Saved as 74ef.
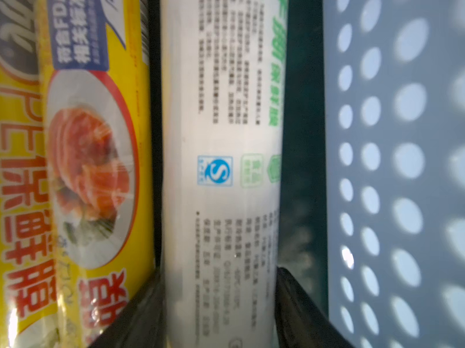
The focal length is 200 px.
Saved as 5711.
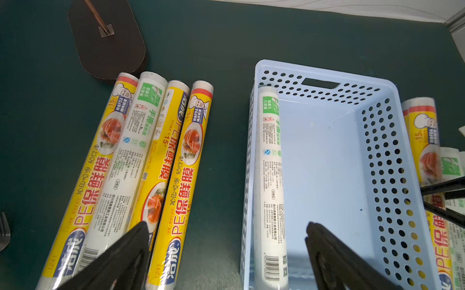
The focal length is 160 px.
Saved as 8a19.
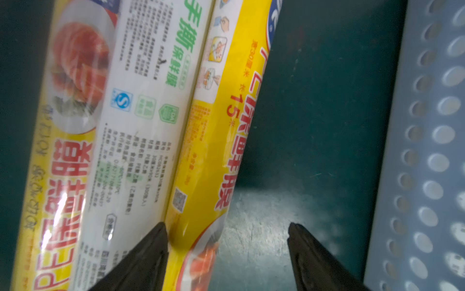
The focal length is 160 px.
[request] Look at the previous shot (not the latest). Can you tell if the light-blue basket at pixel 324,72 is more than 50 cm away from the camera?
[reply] no
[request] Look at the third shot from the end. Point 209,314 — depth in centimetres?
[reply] 7.3
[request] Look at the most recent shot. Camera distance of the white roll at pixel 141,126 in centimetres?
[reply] 8.0
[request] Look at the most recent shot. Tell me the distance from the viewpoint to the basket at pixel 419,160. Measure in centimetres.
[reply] 9.9
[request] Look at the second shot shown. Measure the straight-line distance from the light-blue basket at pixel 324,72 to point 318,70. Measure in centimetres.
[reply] 1.0
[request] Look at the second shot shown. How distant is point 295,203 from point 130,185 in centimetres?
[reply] 26.8
